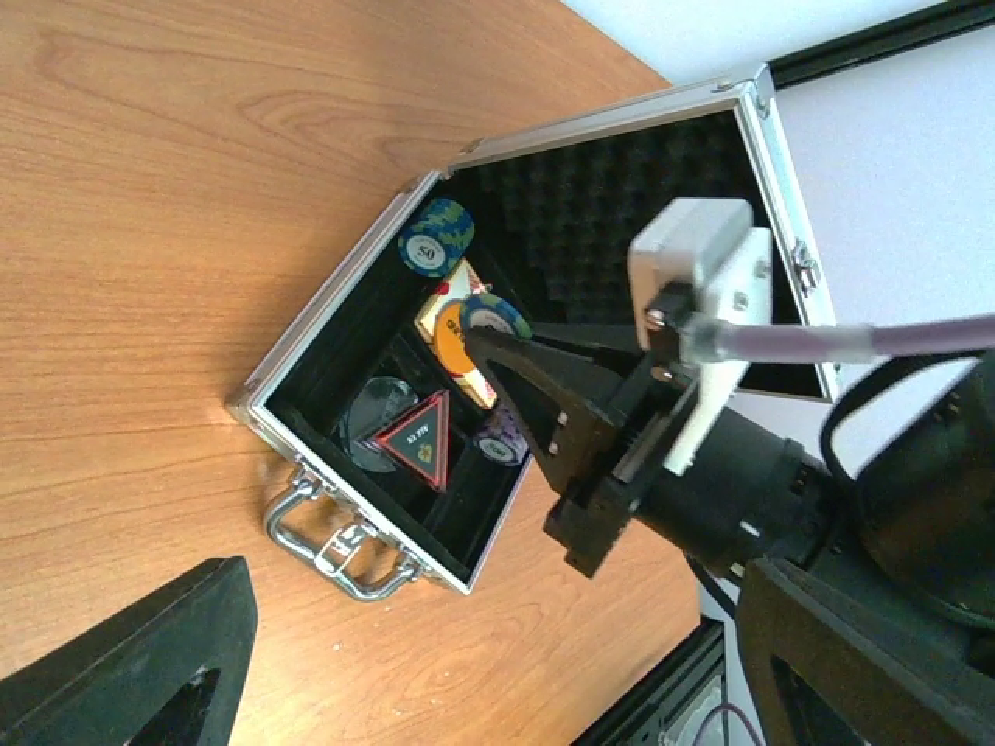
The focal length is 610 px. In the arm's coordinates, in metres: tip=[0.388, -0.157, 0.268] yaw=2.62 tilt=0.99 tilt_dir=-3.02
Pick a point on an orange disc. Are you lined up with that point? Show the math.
Orange disc: at (446, 341)
Spot straight below the gripper: (37, 491)
Gap right in the picture ~ 0.216 m
Gap up in the picture ~ 0.085 m
Picture right, in the arm's axes = (cos(yaw), sin(yaw)) = (cos(2.62), sin(2.62)) = (-0.867, 0.498)
Picture up, in the arm's axes = (-sin(yaw), cos(yaw)) = (-0.498, -0.867)
Move = gap right * picture right + gap up * picture up = 0.216 * (-0.867, 0.498) + 0.085 * (-0.498, -0.867) = (-0.230, 0.034) m
New position = tip + move = (0.388, -0.157) + (-0.230, 0.034) = (0.158, -0.123) m
Distance to move = sqrt((-0.230)**2 + 0.034**2) = 0.232 m
Lined up (within 0.02 m)? 0.232 >= 0.02, so no
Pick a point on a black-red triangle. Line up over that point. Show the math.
Black-red triangle: at (415, 439)
Spot straight below the gripper: (37, 491)
Gap right in the picture ~ 0.199 m
Gap up in the picture ~ 0.020 m
Picture right, in the arm's axes = (cos(yaw), sin(yaw)) = (cos(2.62), sin(2.62)) = (-0.867, 0.498)
Picture up, in the arm's axes = (-sin(yaw), cos(yaw)) = (-0.498, -0.867)
Move = gap right * picture right + gap up * picture up = 0.199 * (-0.867, 0.498) + 0.020 * (-0.498, -0.867) = (-0.182, 0.082) m
New position = tip + move = (0.388, -0.157) + (-0.182, 0.082) = (0.206, -0.075) m
Distance to move = sqrt((-0.182)**2 + 0.082**2) = 0.200 m
Lined up before moving (within 0.02 m)? 0.200 >= 0.02, so no
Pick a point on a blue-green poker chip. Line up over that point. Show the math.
Blue-green poker chip: at (437, 240)
Spot straight below the gripper: (37, 491)
Gap right in the picture ~ 0.197 m
Gap up in the picture ~ 0.148 m
Picture right, in the arm's axes = (cos(yaw), sin(yaw)) = (cos(2.62), sin(2.62)) = (-0.867, 0.498)
Picture up, in the arm's axes = (-sin(yaw), cos(yaw)) = (-0.498, -0.867)
Move = gap right * picture right + gap up * picture up = 0.197 * (-0.867, 0.498) + 0.148 * (-0.498, -0.867) = (-0.245, -0.030) m
New position = tip + move = (0.388, -0.157) + (-0.245, -0.030) = (0.143, -0.187) m
Distance to move = sqrt((-0.245)**2 + (-0.030)**2) = 0.247 m
Lined up before moving (within 0.02 m)? 0.247 >= 0.02, so no
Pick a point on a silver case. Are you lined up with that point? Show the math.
Silver case: at (743, 92)
Spot straight below the gripper: (37, 491)
Gap right in the picture ~ 0.182 m
Gap up in the picture ~ 0.168 m
Picture right, in the arm's axes = (cos(yaw), sin(yaw)) = (cos(2.62), sin(2.62)) = (-0.867, 0.498)
Picture up, in the arm's axes = (-sin(yaw), cos(yaw)) = (-0.498, -0.867)
Move = gap right * picture right + gap up * picture up = 0.182 * (-0.867, 0.498) + 0.168 * (-0.498, -0.867) = (-0.241, -0.055) m
New position = tip + move = (0.388, -0.157) + (-0.241, -0.055) = (0.147, -0.212) m
Distance to move = sqrt((-0.241)**2 + (-0.055)**2) = 0.247 m
Lined up (within 0.02 m)? 0.247 >= 0.02, so no
